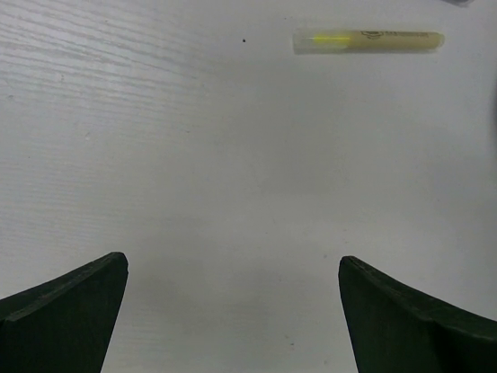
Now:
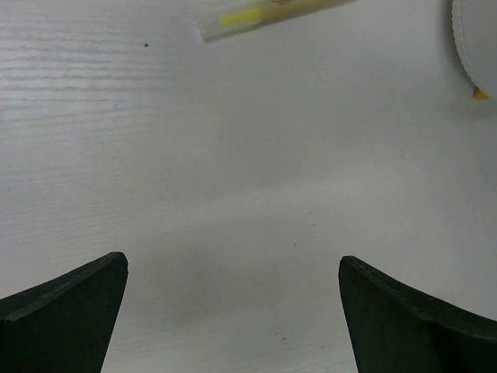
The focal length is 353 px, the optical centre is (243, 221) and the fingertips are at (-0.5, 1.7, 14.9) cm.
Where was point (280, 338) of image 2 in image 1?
[283, 350]
